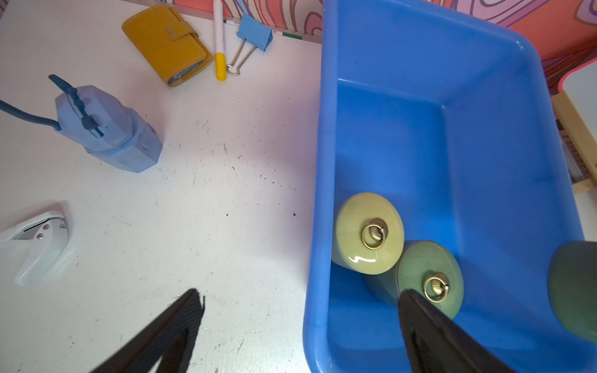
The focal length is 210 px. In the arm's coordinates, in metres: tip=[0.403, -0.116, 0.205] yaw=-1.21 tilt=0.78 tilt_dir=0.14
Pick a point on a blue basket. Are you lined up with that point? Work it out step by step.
Blue basket: at (438, 131)
Where the gripper would land if it went straight down: (269, 267)
Gap right in the image ≈ 0.296 m
Gap up in the image ≈ 0.211 m
Image right, in the arm's axes = (cos(yaw), sin(yaw)) = (cos(-1.21), sin(-1.21)) = (0.353, -0.936)
Image up, in the arm's axes = (-sin(yaw), cos(yaw)) = (0.936, 0.353)
Move = gap right * image right + gap up * image up = 0.296 * (0.353, -0.936) + 0.211 * (0.936, 0.353) = (0.302, -0.203) m
Target = tip + move = (0.403, -0.116) + (0.302, -0.203) = (0.705, -0.319) m
Distance to move = sqrt(0.302^2 + (-0.203)^2) = 0.364 m
Lined up (within 0.02 m)? 0.364 >= 0.02, so no
